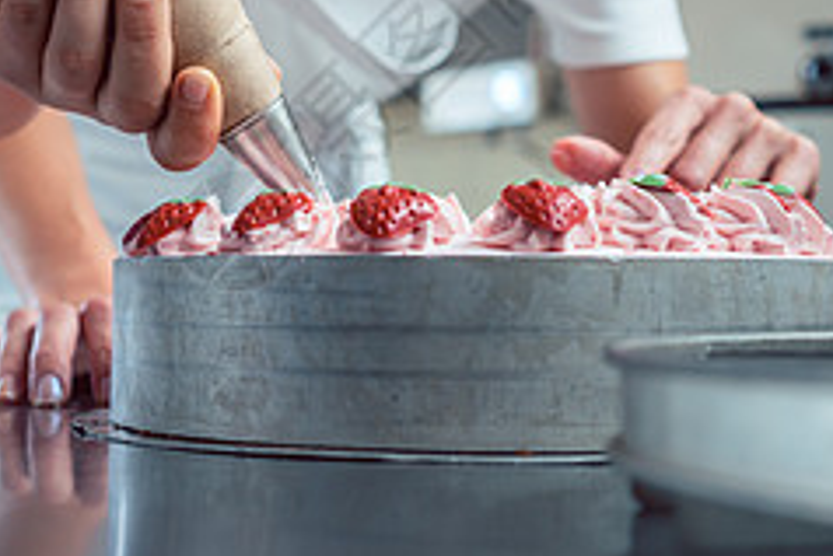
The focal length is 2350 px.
### The aluminum baking tin at (425,347) is how far from the camera?
Options: 573 millimeters | 292 millimeters | 803 millimeters | 409 millimeters
803 millimeters

### Give me the range from the camera to the cake at (502,225).
Options: 850 millimeters | 533 millimeters
850 millimeters

### Judging from the image, how far is the spot at pixel (1,372) from the aluminum baking tin at (425,347)?
Options: 157 millimeters | 323 millimeters | 666 millimeters
323 millimeters

### How much farther from the camera is the spot at pixel (1,372) than the spot at pixel (547,295)?
Options: 263 millimeters | 134 millimeters
263 millimeters

### What distance separates the spot at pixel (586,347) from the camera?
Options: 437 millimeters | 801 millimeters
801 millimeters

### the depth at the spot at pixel (257,274)?
Options: 3354 millimeters | 824 millimeters | 1662 millimeters
824 millimeters

